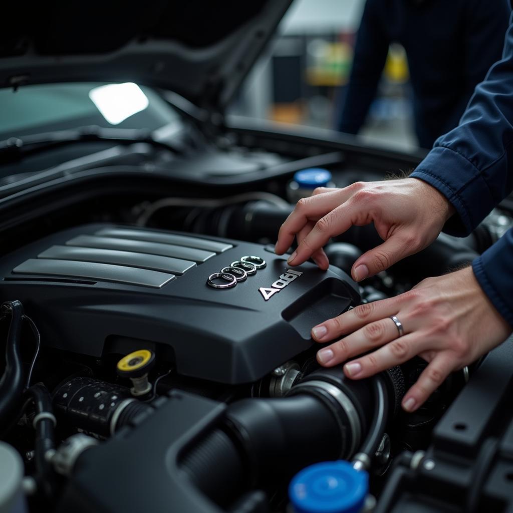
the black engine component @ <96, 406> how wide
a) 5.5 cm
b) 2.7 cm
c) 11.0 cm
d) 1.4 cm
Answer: a
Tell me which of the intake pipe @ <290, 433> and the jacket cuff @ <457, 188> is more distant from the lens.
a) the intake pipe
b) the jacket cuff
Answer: b
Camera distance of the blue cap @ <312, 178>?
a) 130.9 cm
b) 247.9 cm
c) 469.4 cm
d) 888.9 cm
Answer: a
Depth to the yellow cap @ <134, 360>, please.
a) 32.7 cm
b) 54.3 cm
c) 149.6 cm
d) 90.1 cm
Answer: d
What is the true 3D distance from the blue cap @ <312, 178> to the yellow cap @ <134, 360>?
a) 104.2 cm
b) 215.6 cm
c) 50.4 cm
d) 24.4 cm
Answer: c
